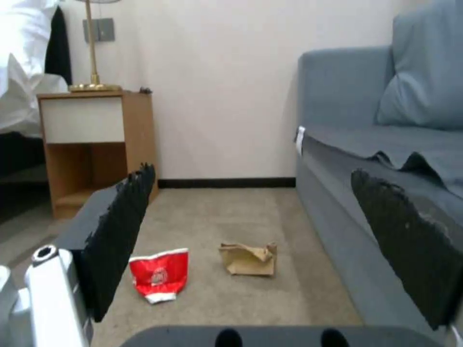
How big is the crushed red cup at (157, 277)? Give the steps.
Real size ≈ 15.0 cm
Edges: (133, 282), (187, 272)
Size in the image = sqrt((187 - 133)^2 + (282 - 272)^2) = 55 px
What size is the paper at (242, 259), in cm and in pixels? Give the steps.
Real size ≈ 17.0 cm
Edges: (222, 259), (276, 259)
Size in the image = 276 - 222 = 54 px
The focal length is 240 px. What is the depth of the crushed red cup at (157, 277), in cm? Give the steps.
Depth = focal length * real size / size in the image = 240 * 15.0 / 55 = 65.5 cm
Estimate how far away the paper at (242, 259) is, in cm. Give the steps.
Depth = focal length * real size / size in the image = 240 * 17.0 / 54 = 75.6 cm
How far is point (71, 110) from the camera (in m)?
1.028
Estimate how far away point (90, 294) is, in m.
0.069
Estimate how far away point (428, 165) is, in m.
0.356
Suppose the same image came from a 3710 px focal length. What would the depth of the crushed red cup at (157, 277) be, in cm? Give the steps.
Depth = focal length * real size / size in the image = 3710 * 15.0 / 55 = 1011.8 cm
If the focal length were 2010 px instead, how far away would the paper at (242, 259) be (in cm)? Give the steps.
Depth = focal length * real size / size in the image = 2010 * 17.0 / 54 = 632.8 cm
